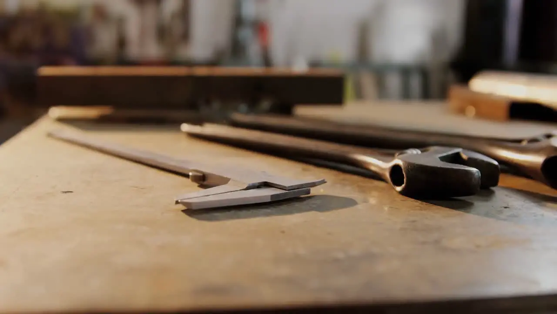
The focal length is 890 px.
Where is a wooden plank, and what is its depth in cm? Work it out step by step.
Pixel: (184, 87)
Opposite edges: (37, 87), (342, 87)
Size in pixels = 342 - 37 = 305 px
Actual size ≈ 37.1 cm
Depth = focal length · actual size / size in pixels = 890 · 37.1 / 305 = 108.3 cm
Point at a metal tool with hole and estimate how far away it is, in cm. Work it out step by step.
Pixel: (384, 164)
Opposite edges: (181, 128), (497, 182)
Size in pixels = √((497 - 181)² + (182 - 128)²) = 321 px
Actual size ≈ 23.0 cm
Depth = focal length · actual size / size in pixels = 890 · 23.0 / 321 = 63.8 cm
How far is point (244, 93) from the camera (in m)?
1.09
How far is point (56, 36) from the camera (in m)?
1.40
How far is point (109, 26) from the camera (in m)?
1.42
